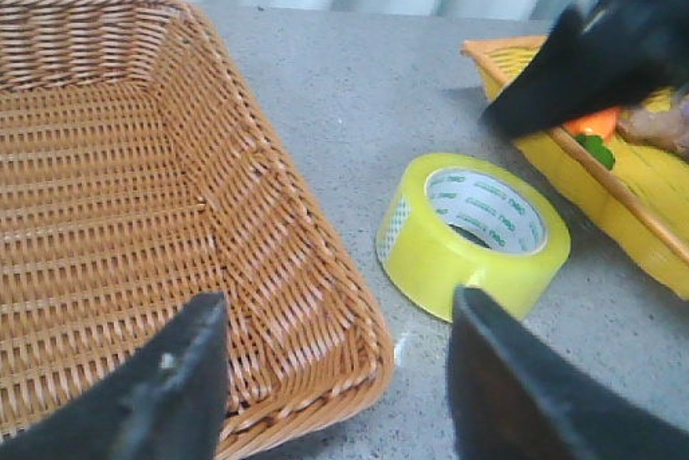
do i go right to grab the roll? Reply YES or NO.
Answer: YES
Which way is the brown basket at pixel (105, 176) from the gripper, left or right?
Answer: left
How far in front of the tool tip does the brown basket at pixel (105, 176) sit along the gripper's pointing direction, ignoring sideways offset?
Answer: about 10.6 inches
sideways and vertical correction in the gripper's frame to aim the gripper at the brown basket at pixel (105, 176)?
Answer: left: 5.2 inches, down: 2.5 inches
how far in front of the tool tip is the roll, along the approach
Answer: about 12.6 inches
